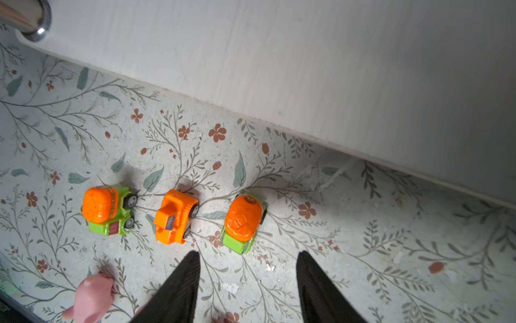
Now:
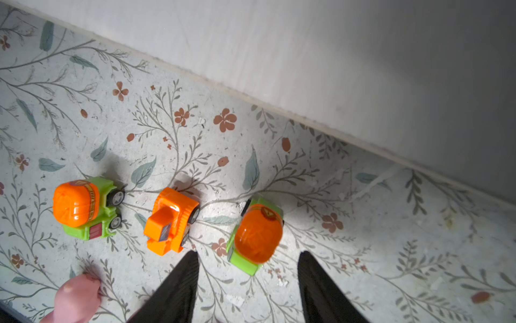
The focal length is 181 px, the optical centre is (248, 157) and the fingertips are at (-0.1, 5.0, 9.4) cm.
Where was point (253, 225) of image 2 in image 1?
[237, 208]
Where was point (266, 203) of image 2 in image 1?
[251, 195]
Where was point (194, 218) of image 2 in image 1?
[194, 214]
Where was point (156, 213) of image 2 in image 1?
[163, 207]
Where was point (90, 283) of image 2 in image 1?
[105, 280]
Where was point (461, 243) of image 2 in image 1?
[412, 220]
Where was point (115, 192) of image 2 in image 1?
[130, 196]
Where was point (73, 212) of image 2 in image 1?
[98, 210]
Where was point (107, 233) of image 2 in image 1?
[123, 231]
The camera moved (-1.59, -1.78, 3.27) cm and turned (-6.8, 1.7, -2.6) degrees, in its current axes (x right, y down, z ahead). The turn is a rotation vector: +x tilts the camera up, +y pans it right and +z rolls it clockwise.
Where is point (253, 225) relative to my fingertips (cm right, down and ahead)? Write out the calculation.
In image 1: (237, 208)
Lens distortion: small
Without the rotation = (237, 208) rotated by (6.8, -1.7, 2.6) degrees = (230, 185)
Parallax in y = 185 − 225 = -40 px
Pixels from centre = 185 − 157 = 28 px
Depth = (focal length × move down − pixels from centre × move ahead) ÷ parallax = (181 × (-1.78) − 28 × 3.27) ÷ (-40) = (-322.18 − 91.56) ÷ (-40) = -413.74 ÷ (-40) = 10.3 cm
Right of the camera ≈ 0.2 cm
Down from the camera ≈ 3.6 cm
From the fingertips = (right, down, depth) − fingertips = (0.2, 3.6, 10.3) − (-0.1, 5.0, 9.4) = (0.3, -1.4, 0.9) cm
Is that point where the fingertips would close? maybe
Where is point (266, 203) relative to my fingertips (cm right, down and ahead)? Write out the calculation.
In image 1: (251, 195)
Lens distortion: small
Without the rotation = (251, 195) rotated by (6.8, -1.7, 2.6) degrees = (244, 173)
Parallax in y = 173 − 203 = -30 px
Pixels from centre = 173 − 157 = 16 px
Depth = (focal length × move down − pixels from centre × move ahead) ÷ parallax = (181 × (-1.78) − 16 × 3.27) ÷ (-30) = (-322.18 − 52.32) ÷ (-30) = -374.5 ÷ (-30) = 12.5 cm
Right of the camera ≈ 1.2 cm
Down from the camera ≈ 3.0 cm
From the fingertips = (right, down, depth) − fingertips = (1.2, 3.0, 12.5) − (-0.1, 5.0, 9.4) = (1.3, -2.0, 3.1) cm
Is that point where the fingertips would close? no
